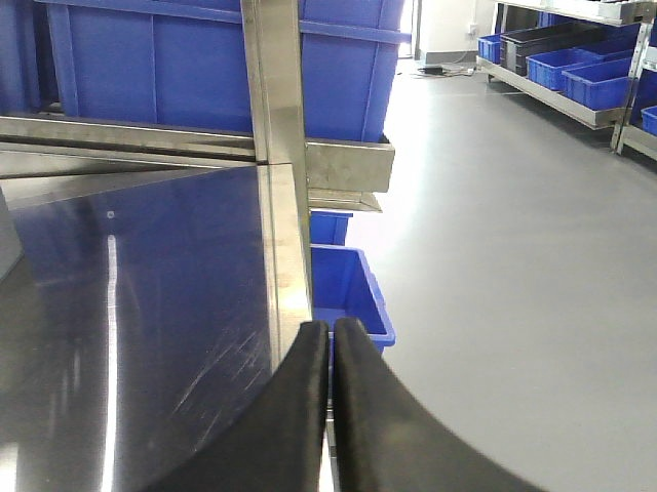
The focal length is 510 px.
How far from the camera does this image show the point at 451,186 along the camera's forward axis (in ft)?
8.372

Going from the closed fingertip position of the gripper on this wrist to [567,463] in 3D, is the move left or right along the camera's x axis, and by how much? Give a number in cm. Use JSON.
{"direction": "right", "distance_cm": 54.2}

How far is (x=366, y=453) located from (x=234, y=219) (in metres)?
0.474

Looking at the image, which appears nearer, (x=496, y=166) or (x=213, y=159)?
(x=213, y=159)

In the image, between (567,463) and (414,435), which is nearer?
(414,435)

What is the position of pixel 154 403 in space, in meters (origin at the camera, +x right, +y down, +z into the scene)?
(-0.104, 0.105, 0.307)

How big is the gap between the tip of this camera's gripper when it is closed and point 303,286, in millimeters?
299

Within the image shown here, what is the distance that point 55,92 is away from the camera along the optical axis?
74.2 cm

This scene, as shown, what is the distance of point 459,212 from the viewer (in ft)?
7.515

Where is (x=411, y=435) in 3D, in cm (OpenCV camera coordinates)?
(1.1, 2.9, 7.1)

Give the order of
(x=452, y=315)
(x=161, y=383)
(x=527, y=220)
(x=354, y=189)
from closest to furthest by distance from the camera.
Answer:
(x=161, y=383), (x=354, y=189), (x=452, y=315), (x=527, y=220)

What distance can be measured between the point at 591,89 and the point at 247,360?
3.057 meters

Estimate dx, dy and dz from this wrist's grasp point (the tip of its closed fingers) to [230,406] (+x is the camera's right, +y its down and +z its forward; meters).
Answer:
(-0.059, 0.076, 0.185)

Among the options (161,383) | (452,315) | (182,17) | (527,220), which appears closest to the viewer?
(161,383)

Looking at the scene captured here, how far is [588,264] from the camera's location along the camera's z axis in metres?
1.891

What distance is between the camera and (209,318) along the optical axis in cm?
38.1

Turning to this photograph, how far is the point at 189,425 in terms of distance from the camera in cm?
29.3

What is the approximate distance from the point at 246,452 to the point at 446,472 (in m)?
0.025

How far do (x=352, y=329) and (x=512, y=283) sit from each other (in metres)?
1.811

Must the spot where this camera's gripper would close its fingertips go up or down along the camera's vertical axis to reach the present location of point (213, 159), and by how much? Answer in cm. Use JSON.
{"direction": "up", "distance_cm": 12.5}

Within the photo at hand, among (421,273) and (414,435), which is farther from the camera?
(421,273)

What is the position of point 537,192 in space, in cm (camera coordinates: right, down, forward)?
(100.2, -17.9, 245.9)

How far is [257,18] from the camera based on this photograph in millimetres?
581

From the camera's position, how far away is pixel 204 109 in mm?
720

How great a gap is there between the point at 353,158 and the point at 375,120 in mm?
75

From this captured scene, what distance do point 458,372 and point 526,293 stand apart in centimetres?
47.7

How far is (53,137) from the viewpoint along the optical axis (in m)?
0.668
